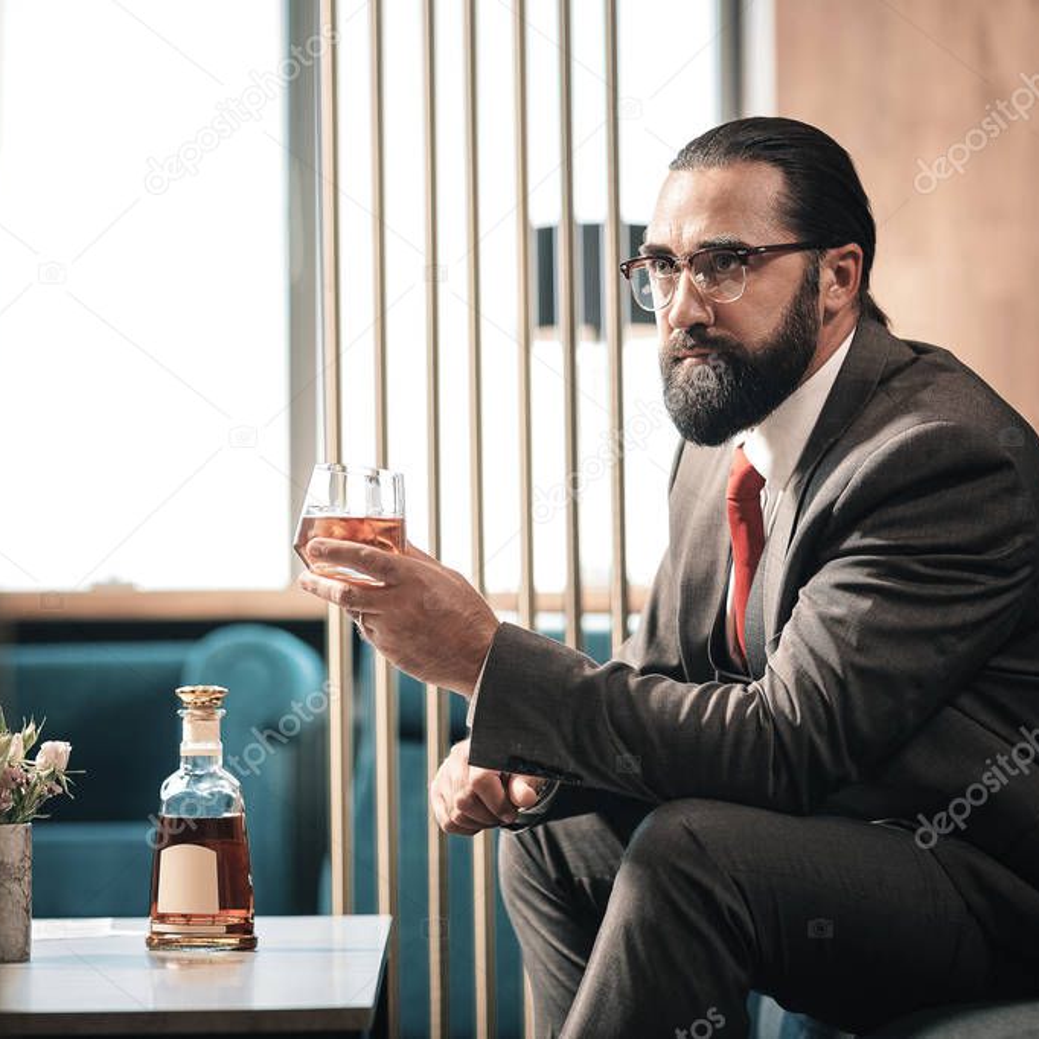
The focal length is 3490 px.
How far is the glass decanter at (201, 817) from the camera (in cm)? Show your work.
Endpoints: (202, 685), (201, 950)
Actual size ≈ 23.1 cm
Size in the image = √((202 - 201)² + (950 - 685)²) = 265 px
Distance from the camera = focal length · actual size / size in the image = 3490 · 23.1 / 265 = 304.2 cm
